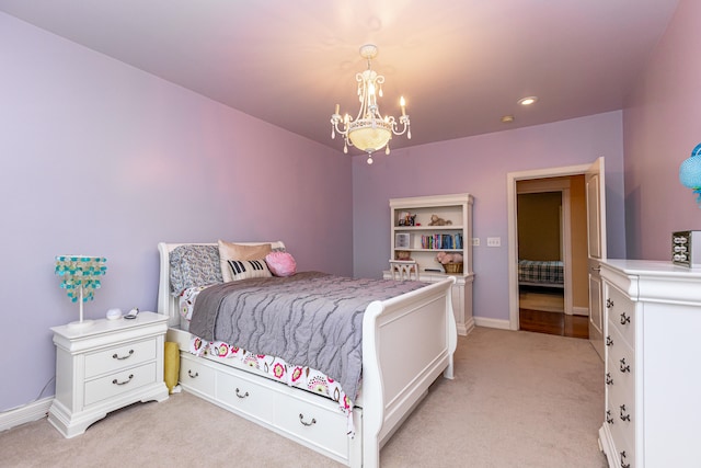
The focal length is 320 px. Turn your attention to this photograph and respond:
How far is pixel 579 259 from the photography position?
5.04 meters

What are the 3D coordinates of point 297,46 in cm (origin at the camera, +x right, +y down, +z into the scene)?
(-39, -137, 237)

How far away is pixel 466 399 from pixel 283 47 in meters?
2.91

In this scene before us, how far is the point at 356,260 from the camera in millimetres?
5395

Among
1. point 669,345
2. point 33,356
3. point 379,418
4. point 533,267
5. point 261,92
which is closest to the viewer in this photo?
point 669,345

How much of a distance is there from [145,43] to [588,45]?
10.7 feet

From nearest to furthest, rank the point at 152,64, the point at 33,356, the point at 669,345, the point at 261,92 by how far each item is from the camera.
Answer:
1. the point at 669,345
2. the point at 33,356
3. the point at 152,64
4. the point at 261,92

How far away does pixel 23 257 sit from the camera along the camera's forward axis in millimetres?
2115

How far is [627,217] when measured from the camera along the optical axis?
346 centimetres

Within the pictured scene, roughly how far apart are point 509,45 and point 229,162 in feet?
9.05

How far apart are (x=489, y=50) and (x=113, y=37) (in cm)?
274

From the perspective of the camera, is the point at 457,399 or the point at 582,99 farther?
the point at 582,99

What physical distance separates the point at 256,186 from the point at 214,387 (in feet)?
7.17

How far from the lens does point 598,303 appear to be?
10.4 ft

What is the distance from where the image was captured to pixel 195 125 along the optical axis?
10.3 feet

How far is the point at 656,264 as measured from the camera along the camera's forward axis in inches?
55.9

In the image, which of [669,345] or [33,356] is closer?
[669,345]

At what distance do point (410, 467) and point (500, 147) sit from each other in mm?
3903

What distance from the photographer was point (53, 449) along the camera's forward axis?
71.2 inches

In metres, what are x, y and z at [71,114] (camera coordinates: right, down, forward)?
(-2.03, -0.87, 2.35)

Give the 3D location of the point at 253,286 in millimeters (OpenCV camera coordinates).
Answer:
(-730, 396, 2434)

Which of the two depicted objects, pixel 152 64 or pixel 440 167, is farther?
pixel 440 167

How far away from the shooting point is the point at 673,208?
216 cm
